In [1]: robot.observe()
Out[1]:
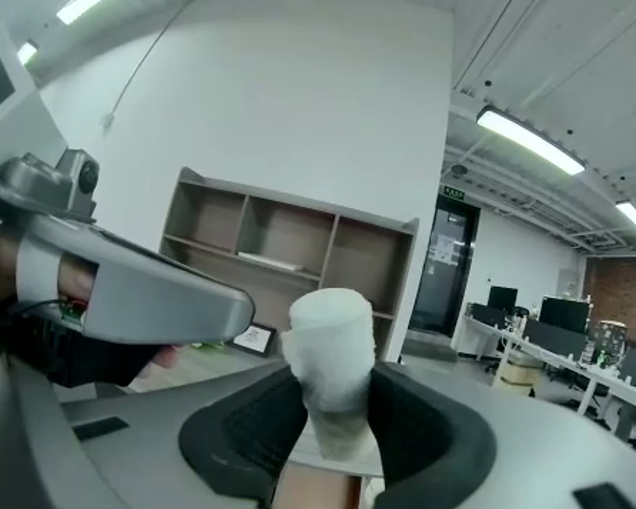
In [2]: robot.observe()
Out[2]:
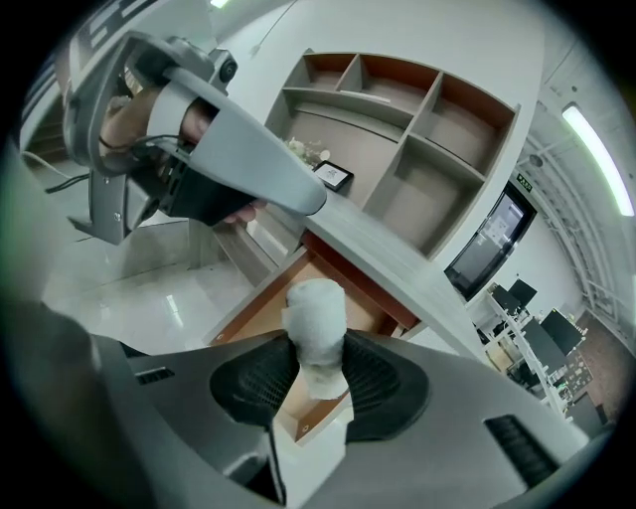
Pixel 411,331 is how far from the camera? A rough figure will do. 17 centimetres.
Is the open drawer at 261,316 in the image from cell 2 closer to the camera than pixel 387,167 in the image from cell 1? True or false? True.
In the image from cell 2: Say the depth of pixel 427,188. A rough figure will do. 43 centimetres.
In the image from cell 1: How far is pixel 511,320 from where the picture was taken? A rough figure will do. 212 centimetres.
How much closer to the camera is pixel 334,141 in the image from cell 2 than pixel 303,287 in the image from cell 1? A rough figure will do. 25 centimetres.
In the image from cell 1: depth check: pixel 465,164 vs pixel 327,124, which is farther Pixel 465,164.
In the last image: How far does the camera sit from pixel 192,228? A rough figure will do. 59 centimetres.
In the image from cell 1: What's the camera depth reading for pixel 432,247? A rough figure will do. 341 centimetres.
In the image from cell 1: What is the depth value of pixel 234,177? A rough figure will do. 85 centimetres.
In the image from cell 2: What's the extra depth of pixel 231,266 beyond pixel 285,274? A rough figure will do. 66 centimetres.
